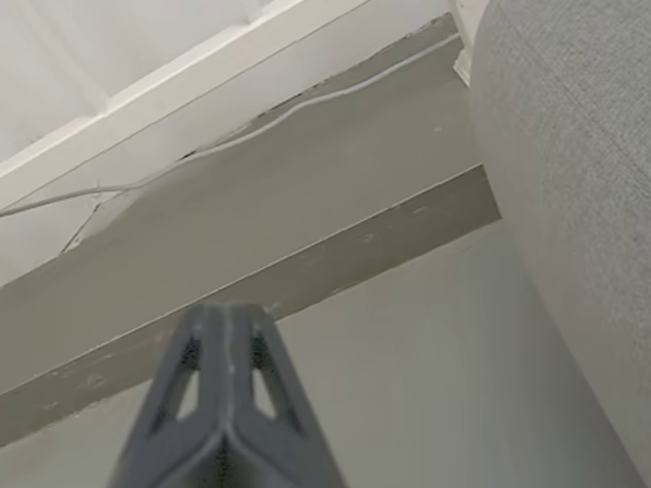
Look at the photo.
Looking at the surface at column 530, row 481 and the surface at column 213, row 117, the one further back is the surface at column 213, row 117.
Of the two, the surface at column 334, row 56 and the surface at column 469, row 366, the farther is the surface at column 334, row 56.
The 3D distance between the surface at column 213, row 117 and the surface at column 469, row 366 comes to 522 mm.
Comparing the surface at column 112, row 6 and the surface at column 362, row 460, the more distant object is the surface at column 112, row 6.
